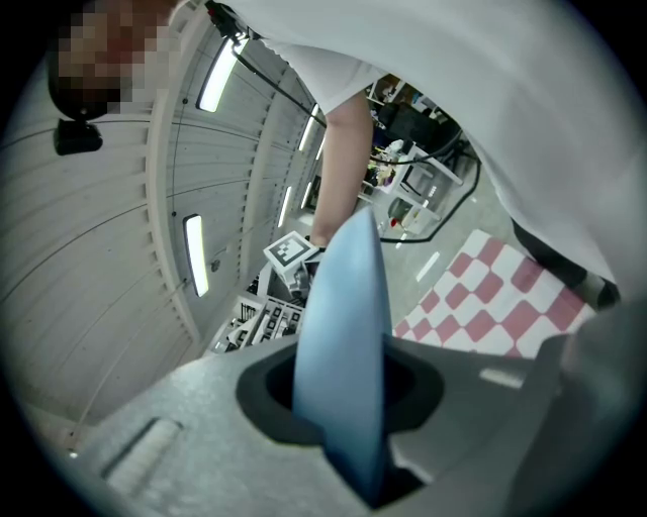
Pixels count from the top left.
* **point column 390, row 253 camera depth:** 2.6 metres
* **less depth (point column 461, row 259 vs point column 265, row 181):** point column 461, row 259
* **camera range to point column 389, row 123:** 1.6 metres
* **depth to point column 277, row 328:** 2.7 metres
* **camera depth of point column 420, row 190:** 2.2 metres
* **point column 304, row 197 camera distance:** 5.2 metres
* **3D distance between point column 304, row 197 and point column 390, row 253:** 3.9 metres
